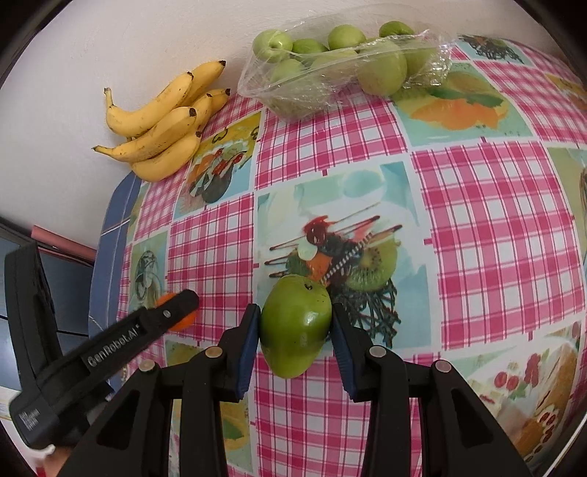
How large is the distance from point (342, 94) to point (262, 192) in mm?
109

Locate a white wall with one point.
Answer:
(109, 44)

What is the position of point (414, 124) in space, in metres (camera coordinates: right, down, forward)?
(0.089, -0.093, 0.127)

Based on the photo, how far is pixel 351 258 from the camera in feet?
0.434

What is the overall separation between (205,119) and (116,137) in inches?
10.72

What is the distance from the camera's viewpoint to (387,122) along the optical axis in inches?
5.42

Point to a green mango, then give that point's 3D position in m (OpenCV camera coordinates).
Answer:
(295, 328), at (0.001, 0.034, 0.096)

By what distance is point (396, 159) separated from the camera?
0.424ft

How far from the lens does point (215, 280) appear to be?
0.182 m

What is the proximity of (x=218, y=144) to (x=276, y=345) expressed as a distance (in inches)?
9.38

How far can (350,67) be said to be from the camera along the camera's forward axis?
115 millimetres

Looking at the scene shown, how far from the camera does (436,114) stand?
0.119m

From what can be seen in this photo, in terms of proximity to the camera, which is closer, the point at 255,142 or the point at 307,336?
the point at 307,336

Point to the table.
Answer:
(495, 205)

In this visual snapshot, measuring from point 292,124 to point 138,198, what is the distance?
1.033 feet

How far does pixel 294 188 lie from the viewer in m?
0.163

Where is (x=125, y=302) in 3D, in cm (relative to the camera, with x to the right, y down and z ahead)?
(-25.9, 7.7, 27.2)

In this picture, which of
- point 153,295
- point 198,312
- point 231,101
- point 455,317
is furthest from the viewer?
point 231,101

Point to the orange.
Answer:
[182,321]

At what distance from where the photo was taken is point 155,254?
243 millimetres
